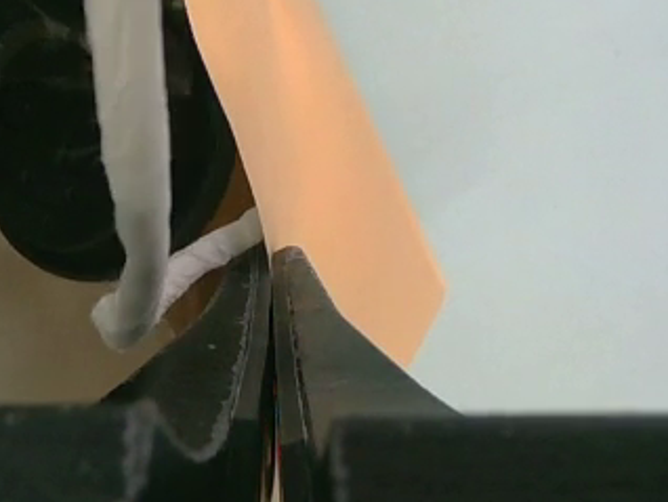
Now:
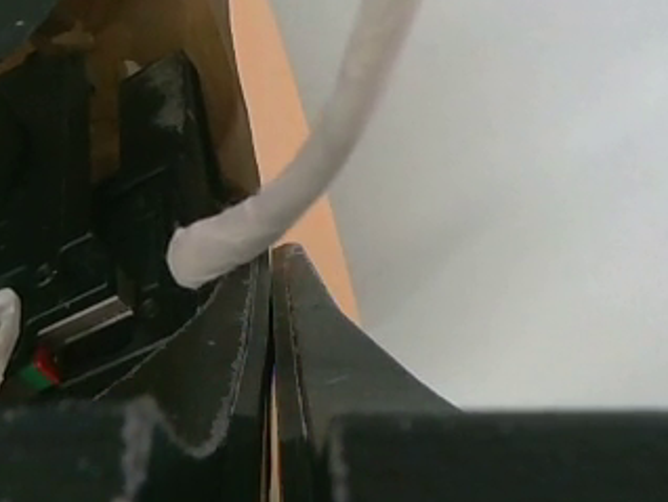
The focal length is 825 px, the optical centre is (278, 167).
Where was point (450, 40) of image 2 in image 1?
[460, 22]
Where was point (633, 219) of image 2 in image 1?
[583, 182]
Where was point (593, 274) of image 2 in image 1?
[554, 223]
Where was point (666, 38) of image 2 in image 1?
[613, 40]
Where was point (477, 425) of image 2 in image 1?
on the gripper
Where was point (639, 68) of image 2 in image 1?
[593, 62]
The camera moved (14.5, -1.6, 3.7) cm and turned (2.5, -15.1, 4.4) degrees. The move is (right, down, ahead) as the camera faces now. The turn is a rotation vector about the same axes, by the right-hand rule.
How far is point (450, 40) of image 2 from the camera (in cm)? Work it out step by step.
In image 1: (460, 22)
Lens distortion: small
With the camera's turn undone = (460, 22) rotated by (-2.5, 15.1, -4.4) degrees = (694, 23)
Parallax in x = 694 - 450 = 244 px
Pixels from centre = 694 - 278 = 416 px
Depth = (focal length * move right - pixels from centre * move ahead) / parallax = (825 * 14.5 - 416 * 3.7) / 244 = (11962.5 - 1539.2) / 244 = 10423.3 / 244 = 42.7 cm
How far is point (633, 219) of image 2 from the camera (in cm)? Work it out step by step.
In image 1: (583, 182)
Lens distortion: small
With the camera's turn undone = (583, 182) rotated by (-2.5, 15.1, -4.4) degrees = (866, 187)
Parallax in x = 866 - 633 = 233 px
Pixels from centre = 866 - 278 = 588 px
Depth = (focal length * move right - pixels from centre * move ahead) / parallax = (825 * 14.5 - 588 * 3.7) / 233 = (11962.5 - 2175.6) / 233 = 9786.9 / 233 = 42.0 cm
